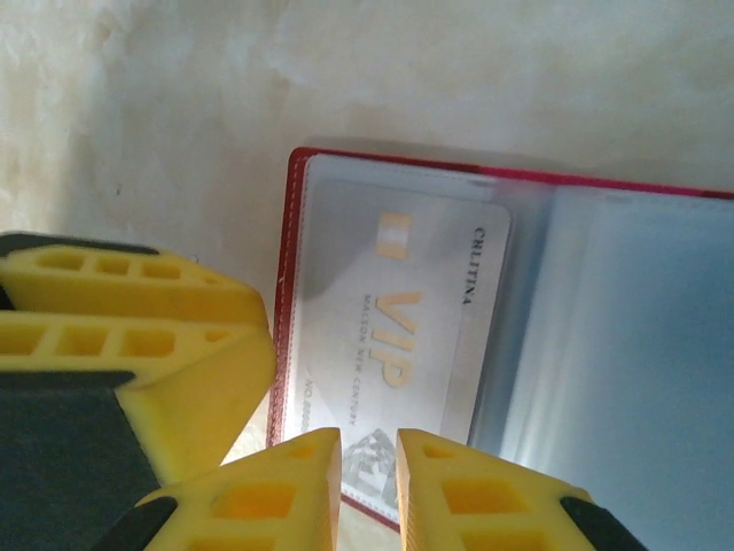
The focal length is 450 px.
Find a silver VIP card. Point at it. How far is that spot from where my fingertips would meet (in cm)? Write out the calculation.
Where the fingertips would meet: pixel (370, 450), depth ≈ 9.3 cm
Silver VIP card: pixel (401, 253), depth ≈ 11.5 cm
Ahead = object depth - fingertip depth = 11.5 - 9.3 = 2.2 cm
Right of the fingertips ≈ 0.8 cm
Down from the fingertips ≈ -4.2 cm
Distance = sqrt(ahead^2 + right^2 + down^2) = sqrt(2.2^2 + 0.8^2 + (-4.2)^2) = 4.8 cm
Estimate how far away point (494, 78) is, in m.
0.106
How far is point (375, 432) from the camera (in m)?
0.124
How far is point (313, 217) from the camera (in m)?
0.135
